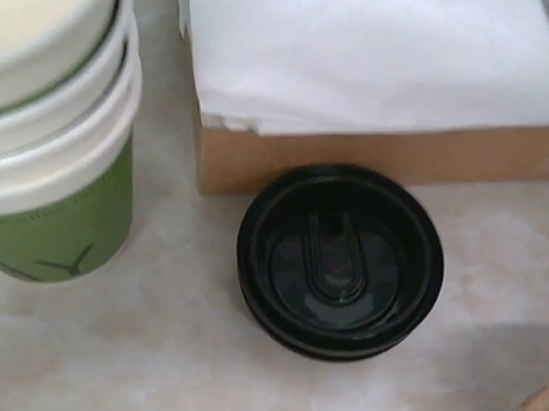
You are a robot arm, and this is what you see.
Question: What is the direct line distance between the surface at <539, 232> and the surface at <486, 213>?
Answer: 32 millimetres

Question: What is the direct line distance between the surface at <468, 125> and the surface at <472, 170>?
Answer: 42 millimetres

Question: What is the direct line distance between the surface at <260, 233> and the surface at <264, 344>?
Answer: 52 millimetres

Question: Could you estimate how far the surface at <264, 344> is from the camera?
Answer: 249 millimetres

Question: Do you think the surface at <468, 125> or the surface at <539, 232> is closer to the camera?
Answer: the surface at <468, 125>

